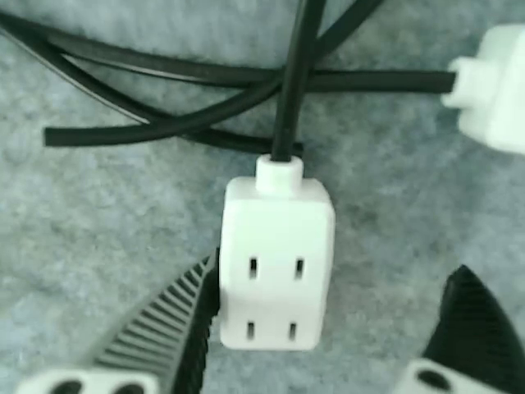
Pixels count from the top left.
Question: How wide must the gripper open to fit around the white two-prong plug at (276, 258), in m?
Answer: 0.03

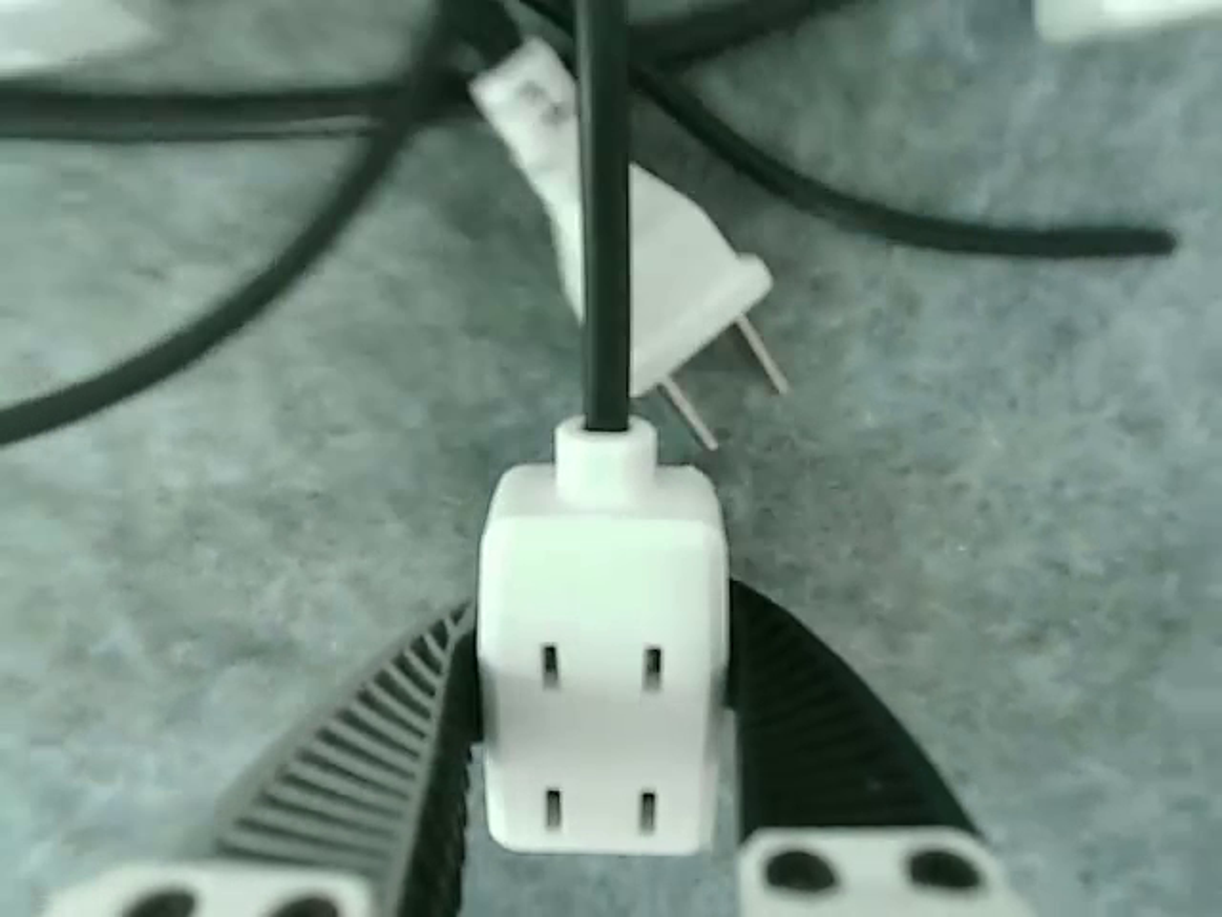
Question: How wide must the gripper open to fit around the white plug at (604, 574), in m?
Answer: 0.03

